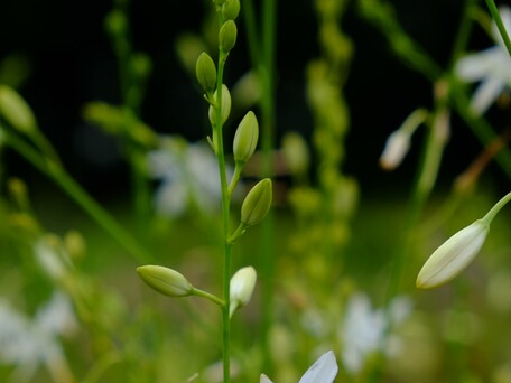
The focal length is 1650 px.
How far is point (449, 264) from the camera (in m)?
0.326
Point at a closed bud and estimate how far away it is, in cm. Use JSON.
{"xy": [453, 255], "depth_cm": 32.6}
